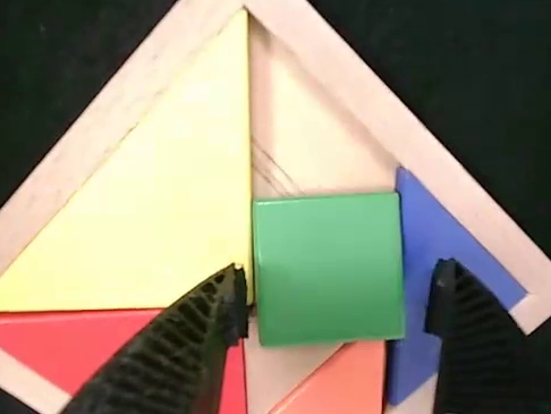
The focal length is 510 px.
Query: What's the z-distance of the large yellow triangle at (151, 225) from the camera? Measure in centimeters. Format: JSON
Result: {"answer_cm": 12.4}
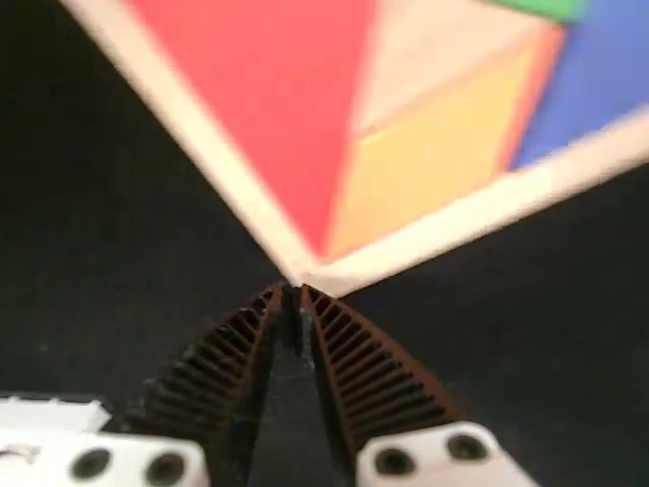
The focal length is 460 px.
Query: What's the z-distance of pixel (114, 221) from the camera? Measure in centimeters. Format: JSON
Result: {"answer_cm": 12.8}
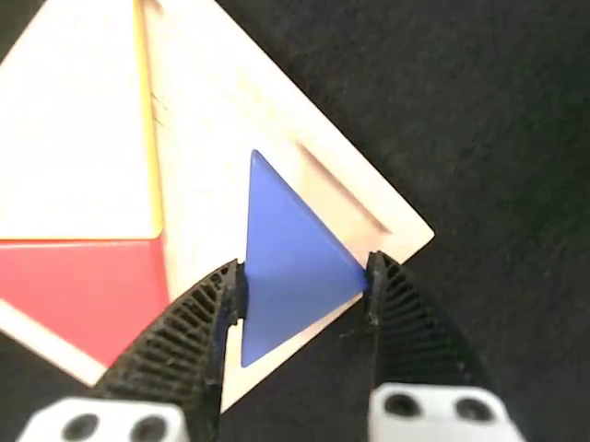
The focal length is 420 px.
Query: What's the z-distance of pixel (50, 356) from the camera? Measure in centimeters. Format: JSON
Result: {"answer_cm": 14.5}
